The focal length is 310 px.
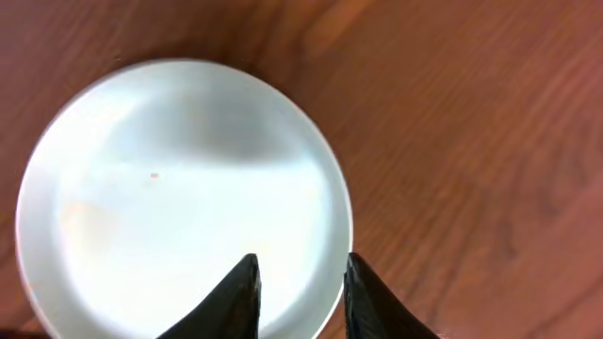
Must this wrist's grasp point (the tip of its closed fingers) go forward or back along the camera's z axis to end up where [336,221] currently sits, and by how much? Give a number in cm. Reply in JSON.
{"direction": "forward", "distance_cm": 9.2}

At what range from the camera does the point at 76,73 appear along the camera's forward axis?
0.203 metres

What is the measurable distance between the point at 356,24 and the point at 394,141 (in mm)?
79

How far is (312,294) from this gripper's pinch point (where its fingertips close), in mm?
100

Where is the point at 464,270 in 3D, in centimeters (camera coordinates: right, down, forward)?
(10.5, 6.5, 19.2)

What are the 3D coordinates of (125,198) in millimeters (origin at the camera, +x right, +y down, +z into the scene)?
(-110, 19, 194)

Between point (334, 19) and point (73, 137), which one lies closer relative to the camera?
point (73, 137)

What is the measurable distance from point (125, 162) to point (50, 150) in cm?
3.8

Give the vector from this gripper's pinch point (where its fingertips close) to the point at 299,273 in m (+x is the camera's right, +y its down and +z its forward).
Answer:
(0.000, 0.031, 0.096)

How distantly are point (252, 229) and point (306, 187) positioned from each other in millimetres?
43

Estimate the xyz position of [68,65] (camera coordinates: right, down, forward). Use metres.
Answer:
(-0.155, -0.069, 0.203)

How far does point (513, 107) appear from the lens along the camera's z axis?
19.3cm

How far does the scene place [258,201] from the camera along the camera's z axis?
7.61 inches

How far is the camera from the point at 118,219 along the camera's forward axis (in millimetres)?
194

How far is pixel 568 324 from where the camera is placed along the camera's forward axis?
19.0 centimetres

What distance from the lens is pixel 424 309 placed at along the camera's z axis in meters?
0.193

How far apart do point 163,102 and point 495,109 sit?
0.209 m

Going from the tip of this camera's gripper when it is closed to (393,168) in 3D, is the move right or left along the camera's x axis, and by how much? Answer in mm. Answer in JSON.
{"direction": "right", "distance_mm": 60}

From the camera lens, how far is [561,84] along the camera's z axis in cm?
19.2

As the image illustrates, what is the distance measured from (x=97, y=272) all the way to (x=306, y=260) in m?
0.133

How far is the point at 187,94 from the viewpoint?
7.41 inches

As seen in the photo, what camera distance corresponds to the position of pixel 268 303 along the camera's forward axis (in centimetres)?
19.0

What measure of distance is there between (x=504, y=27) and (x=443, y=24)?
0.127 feet
